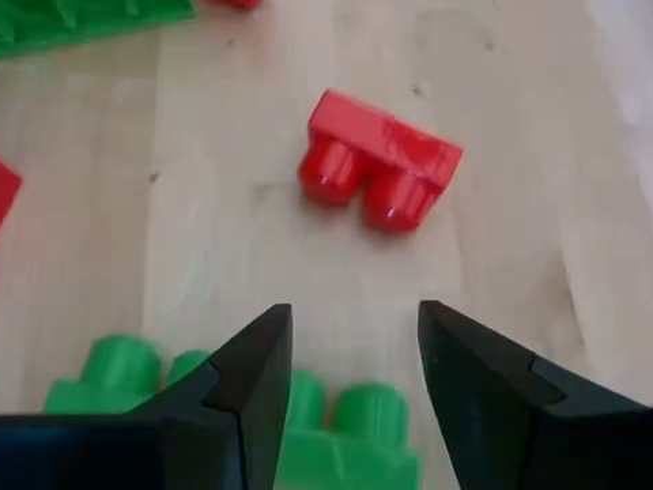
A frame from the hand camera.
[request] How far from the camera would you say the green block at (332, 456) is? Round it. Tell me briefly.
[reply] The camera sees the green block at (332, 456) at a depth of 0.14m.
[request] How far from the camera would you say the spot at pixel (483, 45) is? Round it. Tell me briefly.
[reply] The camera sees the spot at pixel (483, 45) at a depth of 0.24m.
[request] How far from the camera would you say the spot at pixel (338, 370) is? Round it. Tell me briefly.
[reply] The camera sees the spot at pixel (338, 370) at a depth of 0.18m.
[request] How far from the camera would you say the spot at pixel (499, 256) is? Round it. Tell me briefly.
[reply] The camera sees the spot at pixel (499, 256) at a depth of 0.20m.
